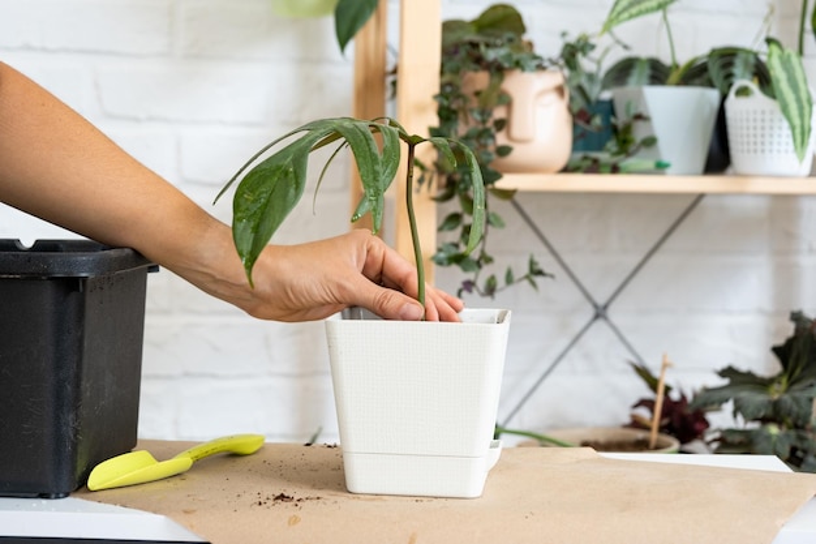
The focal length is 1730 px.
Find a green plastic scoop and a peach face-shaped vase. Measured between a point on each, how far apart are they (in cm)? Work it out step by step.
Green plastic scoop: at (168, 467), depth ≈ 155.5 cm
Peach face-shaped vase: at (531, 120), depth ≈ 226.3 cm
Difference in the image plane ≈ 53.1 cm
Depth difference = 226.3 − 155.5 = 70.8 cm
Total distance = √(difference in the image plane² + depth difference²) = √(53.1² + 70.8²) = 88.5 cm
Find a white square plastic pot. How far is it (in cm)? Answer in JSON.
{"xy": [419, 402], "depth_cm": 147.2}
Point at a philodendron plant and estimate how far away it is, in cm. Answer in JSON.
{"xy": [373, 167], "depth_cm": 139.0}
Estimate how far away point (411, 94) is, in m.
2.19
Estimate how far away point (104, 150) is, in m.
1.54
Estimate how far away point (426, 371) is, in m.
1.46
